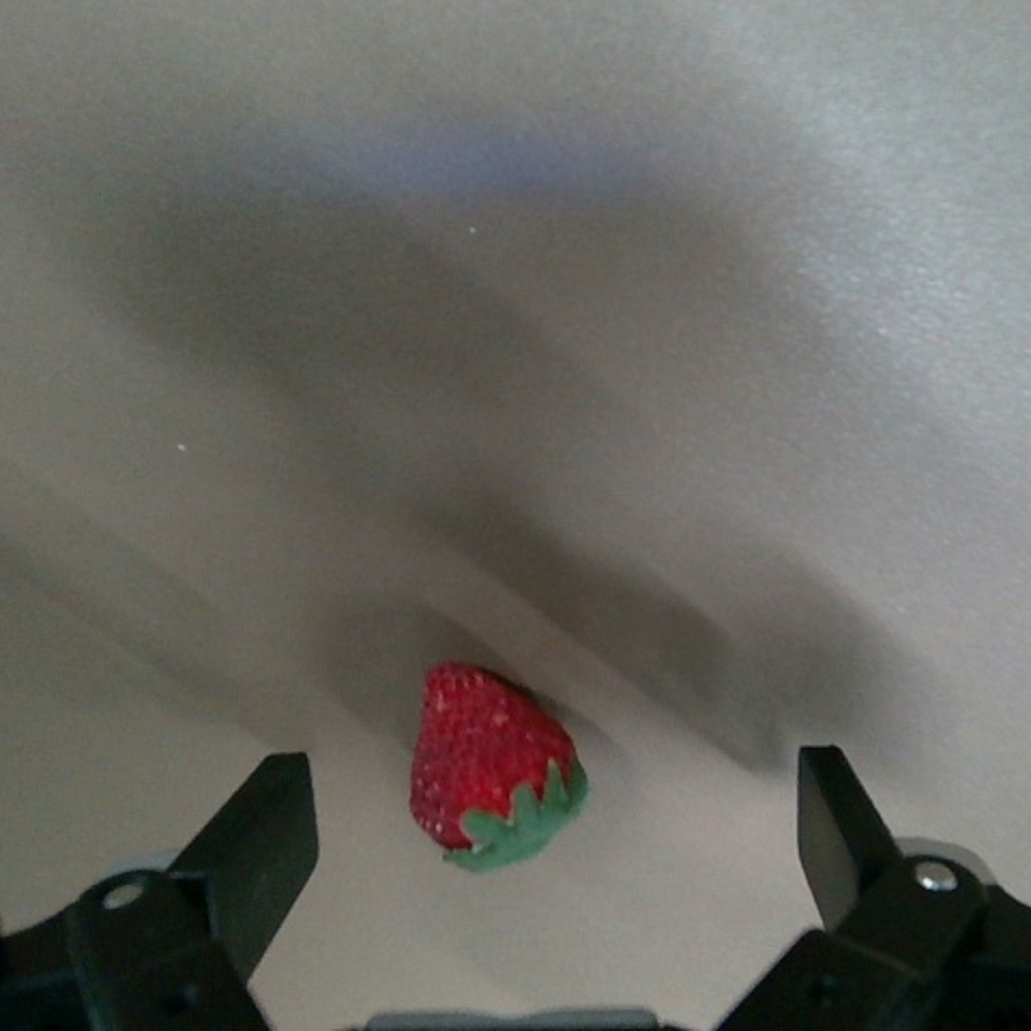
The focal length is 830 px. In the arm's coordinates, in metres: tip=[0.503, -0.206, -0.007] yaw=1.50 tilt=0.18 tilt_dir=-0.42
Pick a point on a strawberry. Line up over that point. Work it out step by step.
Strawberry: at (501, 782)
Spot straight below the gripper: (558, 821)
Error right in the image ~ -0.008 m
Error up in the image ~ 0.017 m
Image right, in the arm's axes = (cos(yaw), sin(yaw)) = (cos(1.50), sin(1.50)) = (0.071, 0.997)
Image up, in the arm's axes = (-sin(yaw), cos(yaw)) = (-0.997, 0.071)
Move = error right * image right + error up * image up = -0.008 * (0.071, 0.997) + 0.017 * (-0.997, 0.071) = (-0.018, -0.007) m
Target = tip + move = (0.503, -0.206) + (-0.018, -0.007) = (0.485, -0.213) m
Distance to move = sqrt((-0.018)**2 + (-0.007)**2) = 0.019 m
Lined up already (within 0.02 m)? 0.019 < 0.02, so yes
